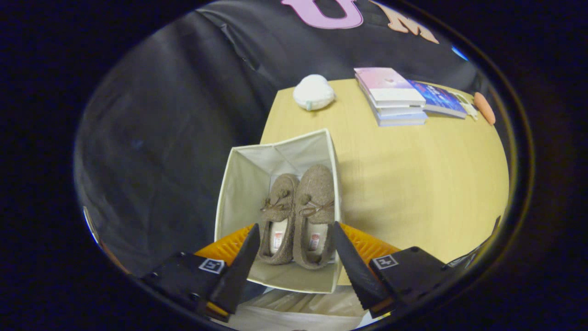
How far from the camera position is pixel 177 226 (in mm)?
316

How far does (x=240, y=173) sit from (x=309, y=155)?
0.137 meters

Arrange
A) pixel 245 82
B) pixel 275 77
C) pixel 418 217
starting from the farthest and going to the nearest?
pixel 275 77
pixel 245 82
pixel 418 217

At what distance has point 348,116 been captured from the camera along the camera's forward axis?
16.98 inches

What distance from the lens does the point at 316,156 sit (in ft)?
0.895

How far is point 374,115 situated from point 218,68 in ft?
2.052

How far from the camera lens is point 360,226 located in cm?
28.9

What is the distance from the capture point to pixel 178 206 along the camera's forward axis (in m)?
0.335

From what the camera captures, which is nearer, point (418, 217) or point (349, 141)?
point (418, 217)

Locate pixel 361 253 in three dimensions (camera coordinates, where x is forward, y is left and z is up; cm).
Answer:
(8.5, -4.5, -6.6)

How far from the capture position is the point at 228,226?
0.728 feet

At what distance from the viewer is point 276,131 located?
51.5 cm

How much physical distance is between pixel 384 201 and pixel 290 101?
1.824ft

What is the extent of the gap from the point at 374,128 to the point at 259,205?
38.7cm

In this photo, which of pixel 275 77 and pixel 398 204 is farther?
pixel 275 77

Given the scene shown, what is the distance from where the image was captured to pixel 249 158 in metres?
0.298

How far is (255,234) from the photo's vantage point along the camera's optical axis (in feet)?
0.412

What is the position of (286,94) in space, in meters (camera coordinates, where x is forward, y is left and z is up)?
(0.616, 0.052, 0.408)

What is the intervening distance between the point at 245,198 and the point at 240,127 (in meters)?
0.442

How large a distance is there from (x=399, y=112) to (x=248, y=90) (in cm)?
63.9

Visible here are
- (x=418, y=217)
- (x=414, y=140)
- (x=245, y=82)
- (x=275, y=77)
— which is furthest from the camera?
(x=275, y=77)

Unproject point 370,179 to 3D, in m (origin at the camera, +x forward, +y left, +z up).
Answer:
(0.328, -0.172, -0.021)
